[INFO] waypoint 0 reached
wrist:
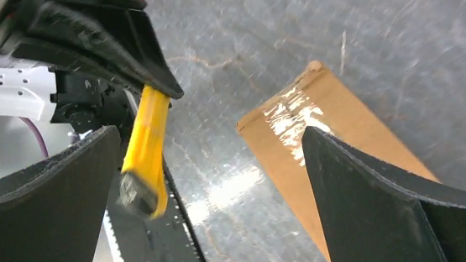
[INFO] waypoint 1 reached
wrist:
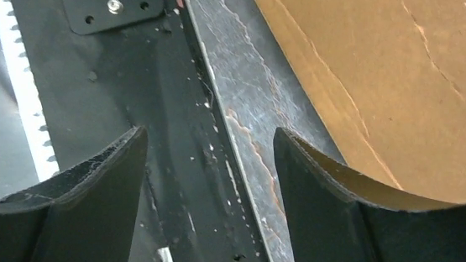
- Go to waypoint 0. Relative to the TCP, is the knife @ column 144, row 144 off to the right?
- No.
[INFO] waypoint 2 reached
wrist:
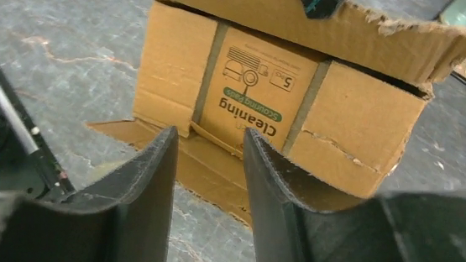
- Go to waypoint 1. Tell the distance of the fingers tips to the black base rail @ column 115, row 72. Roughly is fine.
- Approximately 5 inches.
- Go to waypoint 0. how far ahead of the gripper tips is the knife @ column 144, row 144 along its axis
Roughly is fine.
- Something like 1 inch.
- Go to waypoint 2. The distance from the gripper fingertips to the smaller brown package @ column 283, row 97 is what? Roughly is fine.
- The fingertips are 4 inches from the smaller brown package @ column 283, row 97.
